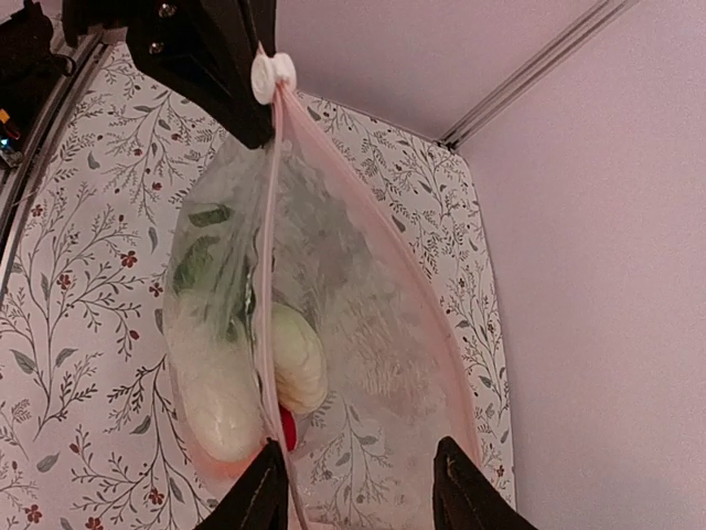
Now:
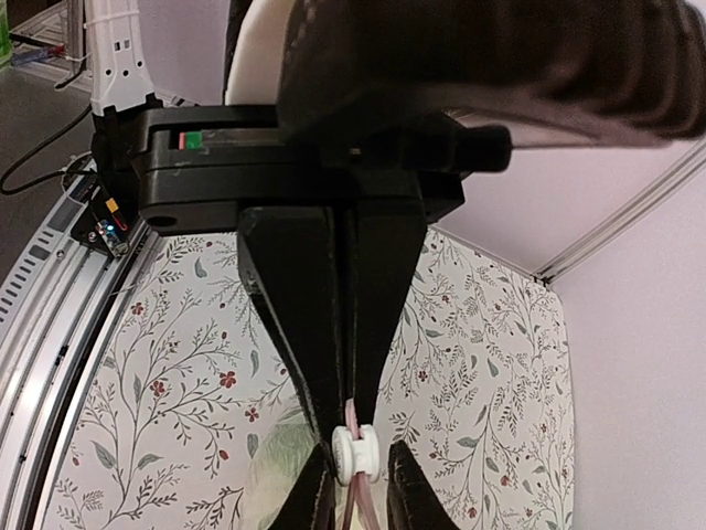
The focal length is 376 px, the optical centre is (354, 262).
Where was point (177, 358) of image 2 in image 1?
[78, 248]
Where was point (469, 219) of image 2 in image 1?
[361, 85]
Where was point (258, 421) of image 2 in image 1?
[163, 294]
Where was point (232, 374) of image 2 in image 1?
[132, 254]
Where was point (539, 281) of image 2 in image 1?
[444, 146]
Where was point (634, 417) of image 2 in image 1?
[553, 266]
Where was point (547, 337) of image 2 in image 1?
[455, 196]
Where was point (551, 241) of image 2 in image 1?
[450, 105]
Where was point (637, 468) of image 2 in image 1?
[562, 316]
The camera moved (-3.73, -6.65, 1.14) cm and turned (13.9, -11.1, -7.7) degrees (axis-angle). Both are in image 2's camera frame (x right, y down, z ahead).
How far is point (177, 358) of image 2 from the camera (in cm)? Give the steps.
Same point in image 1: (78, 248)
Lens distortion: too large to triangulate
Depth: about 36.3 cm
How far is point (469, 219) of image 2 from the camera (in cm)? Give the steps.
Same point in image 1: (361, 85)
Lens distortion: too large to triangulate
Depth: about 68.3 cm
